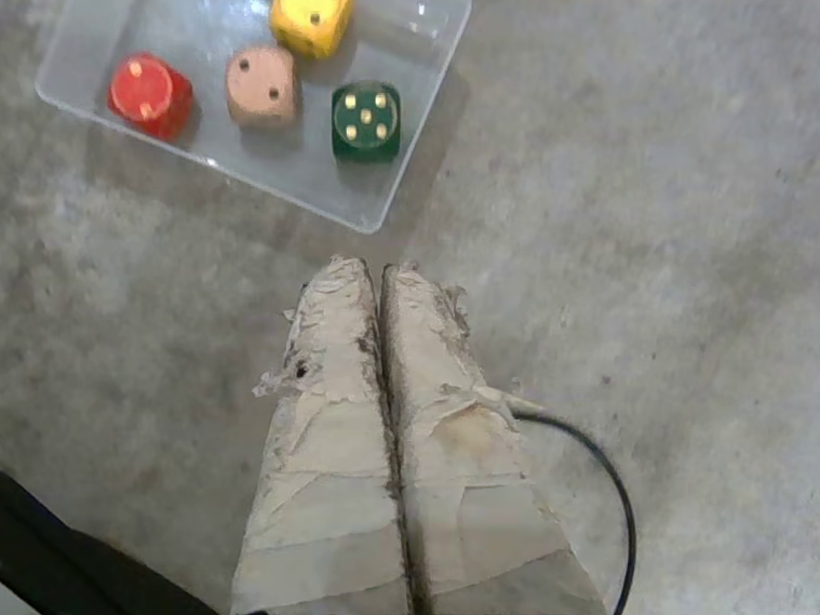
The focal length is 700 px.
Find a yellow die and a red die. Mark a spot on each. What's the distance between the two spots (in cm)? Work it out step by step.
Yellow die: at (311, 9), depth ≈ 49.3 cm
Red die: at (149, 93), depth ≈ 50.5 cm
Offset across the image ≈ 13.1 cm
Depth offset = 50.5 − 49.3 = 1.2 cm
Straight-line distance = √(offset across the image² + depth offset²) = √(13.1² + 1.2²) = 13.2 cm
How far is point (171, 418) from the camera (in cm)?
57.0
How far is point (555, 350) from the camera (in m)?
0.55
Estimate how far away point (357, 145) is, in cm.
49.8
